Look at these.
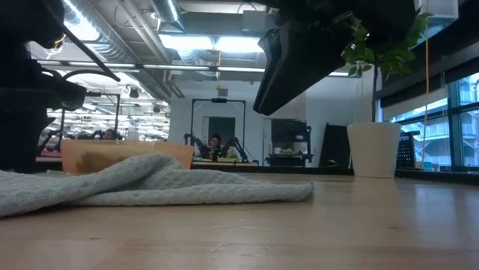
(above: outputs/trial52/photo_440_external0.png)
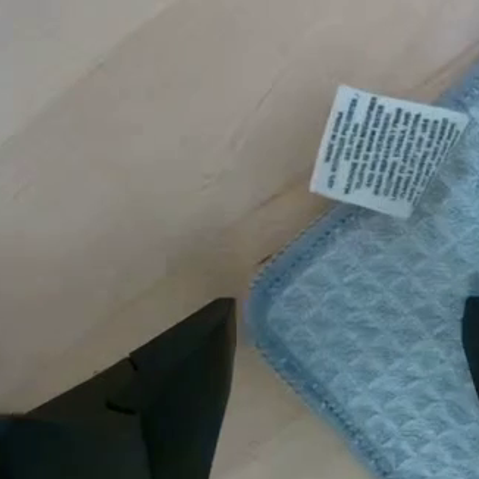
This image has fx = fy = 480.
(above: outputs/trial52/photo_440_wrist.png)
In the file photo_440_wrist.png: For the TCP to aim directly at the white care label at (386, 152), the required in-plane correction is 0.008 meters right and 0.038 meters up.
